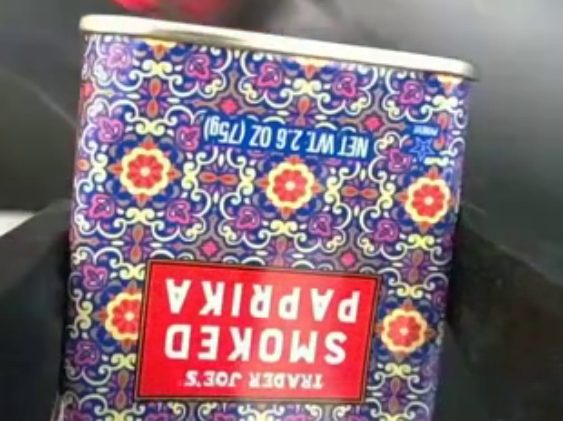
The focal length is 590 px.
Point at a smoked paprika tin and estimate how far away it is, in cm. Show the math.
Pixel: (262, 256)
Opposite edges: (69, 230), (450, 262)
Span in pixels = √((450 - 69)² + (262 - 230)²) = 382 px
True span ≈ 6.0 cm
Depth = focal length × true span / span in pixels = 590 × 6.0 / 382 = 9.3 cm
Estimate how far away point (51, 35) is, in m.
0.41
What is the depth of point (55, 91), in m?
0.42
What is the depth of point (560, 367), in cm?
7.2
